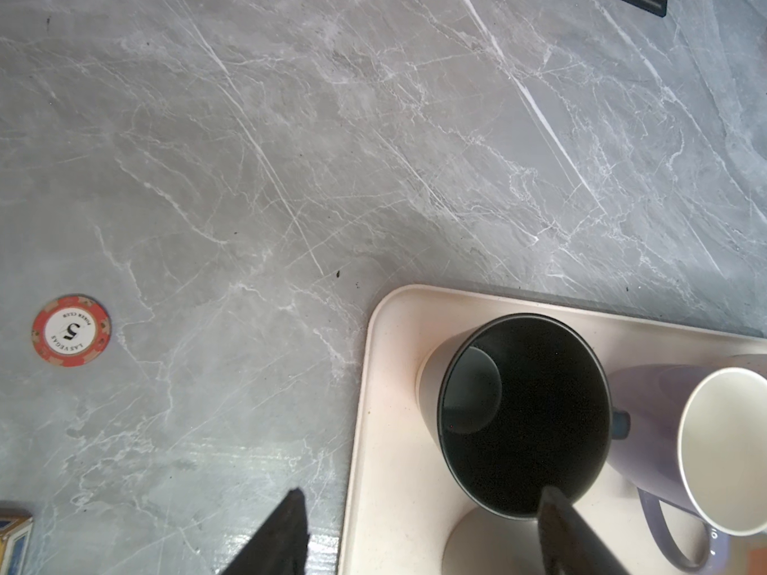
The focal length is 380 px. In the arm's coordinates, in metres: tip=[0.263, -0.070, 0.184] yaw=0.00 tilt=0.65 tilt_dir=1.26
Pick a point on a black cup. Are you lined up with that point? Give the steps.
Black cup: at (523, 414)
Spot straight below the gripper: (365, 414)
Gap right in the image ≈ 0.100 m
Gap up in the image ≈ 0.001 m
Image right, in the arm's axes = (cos(yaw), sin(yaw)) = (cos(0.00), sin(0.00)) = (1.000, 0.000)
Image up, in the arm's axes = (-sin(yaw), cos(yaw)) = (0.000, 1.000)
Move = gap right × image right + gap up × image up = 0.100 × (1.000, 0.000) + 0.001 × (0.000, 1.000) = (0.100, 0.001) m
Goal = tip + move = (0.263, -0.070) + (0.100, 0.001) = (0.363, -0.069) m
Distance to move = √(0.100² + 0.001²) = 0.100 m
Lined up (within 0.02 m)? 0.100 ≥ 0.02, so no
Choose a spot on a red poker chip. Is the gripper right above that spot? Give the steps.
Red poker chip: at (70, 331)
Spot straight below the gripper: (365, 414)
Gap right in the image ≈ -0.177 m
Gap up in the image ≈ 0.052 m
Image right, in the arm's axes = (cos(yaw), sin(yaw)) = (cos(0.00), sin(0.00)) = (1.000, 0.000)
Image up, in the arm's axes = (-sin(yaw), cos(yaw)) = (0.000, 1.000)
Move = gap right × image right + gap up × image up = -0.177 × (1.000, 0.000) + 0.052 × (0.000, 1.000) = (-0.177, 0.052) m
Goal = tip + move = (0.263, -0.070) + (-0.177, 0.052) = (0.086, -0.018) m
Distance to move = √((-0.177)² + 0.052²) = 0.184 m
Lined up (within 0.02 m)? 0.184 ≥ 0.02, so no
